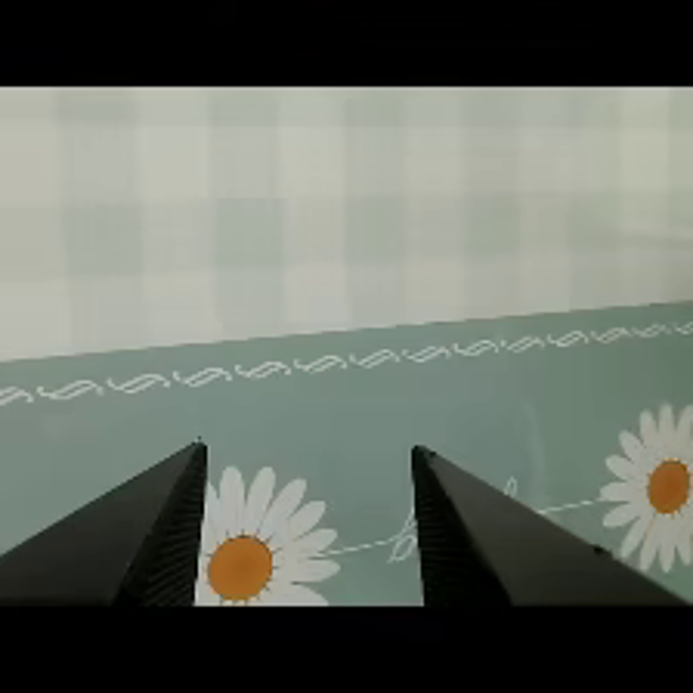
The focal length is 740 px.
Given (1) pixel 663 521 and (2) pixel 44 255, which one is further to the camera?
(1) pixel 663 521

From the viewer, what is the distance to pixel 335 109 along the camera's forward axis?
0.42 m

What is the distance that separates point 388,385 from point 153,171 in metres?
0.18

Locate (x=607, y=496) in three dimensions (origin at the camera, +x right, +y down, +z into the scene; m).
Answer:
(0.195, 0.095, 0.508)

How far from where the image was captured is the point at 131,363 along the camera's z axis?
39.6 cm

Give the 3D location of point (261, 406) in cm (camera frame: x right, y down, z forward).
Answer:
(-3.5, 2.7, 42.1)

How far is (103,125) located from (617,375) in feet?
1.18

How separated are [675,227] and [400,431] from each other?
245 millimetres

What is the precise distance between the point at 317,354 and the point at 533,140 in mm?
195

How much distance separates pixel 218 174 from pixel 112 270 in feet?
0.25

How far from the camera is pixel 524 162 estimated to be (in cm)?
46.6

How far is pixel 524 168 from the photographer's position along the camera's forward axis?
46.7 centimetres

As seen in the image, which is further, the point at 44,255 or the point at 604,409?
the point at 604,409

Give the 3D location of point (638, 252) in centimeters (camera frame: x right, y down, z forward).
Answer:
(21.4, -7.2, 50.2)

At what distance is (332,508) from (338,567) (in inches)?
1.42

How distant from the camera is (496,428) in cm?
47.5

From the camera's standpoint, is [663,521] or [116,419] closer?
[116,419]

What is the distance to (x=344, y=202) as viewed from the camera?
1.404 ft

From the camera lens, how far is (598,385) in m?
0.50

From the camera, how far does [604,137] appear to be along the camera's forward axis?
0.48 meters

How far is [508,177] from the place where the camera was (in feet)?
1.52
